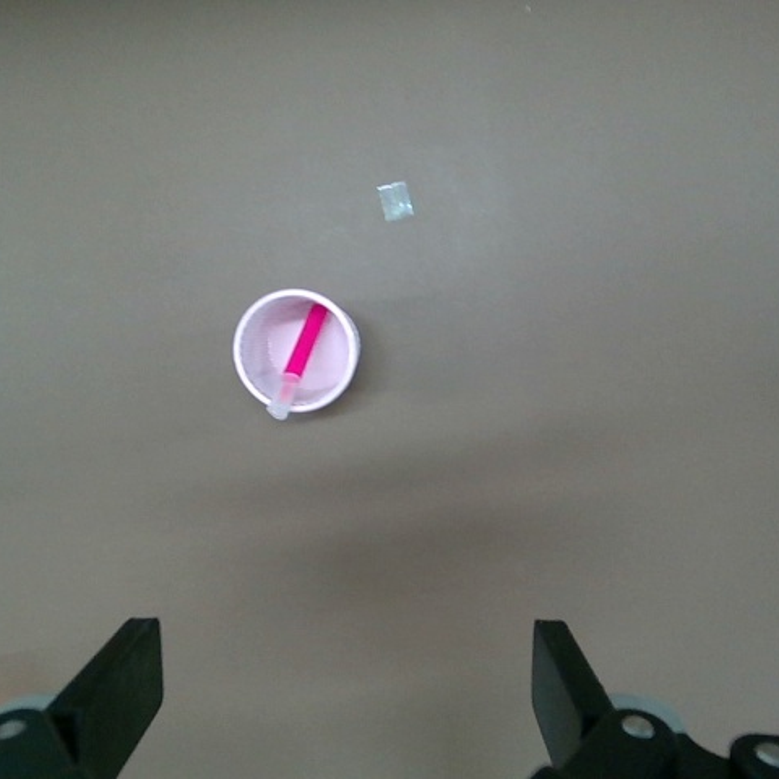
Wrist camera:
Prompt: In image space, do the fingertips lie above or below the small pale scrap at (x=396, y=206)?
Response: below

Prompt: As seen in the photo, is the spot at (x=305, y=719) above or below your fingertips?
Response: below

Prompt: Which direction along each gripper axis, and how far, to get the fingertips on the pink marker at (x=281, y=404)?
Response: left 0.068 meters, up 0.030 meters and forward 0.295 meters

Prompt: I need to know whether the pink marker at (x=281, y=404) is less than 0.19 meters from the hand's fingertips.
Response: no

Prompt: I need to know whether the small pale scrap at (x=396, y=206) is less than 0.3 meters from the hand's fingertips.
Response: no

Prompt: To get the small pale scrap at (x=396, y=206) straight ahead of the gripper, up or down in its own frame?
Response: up

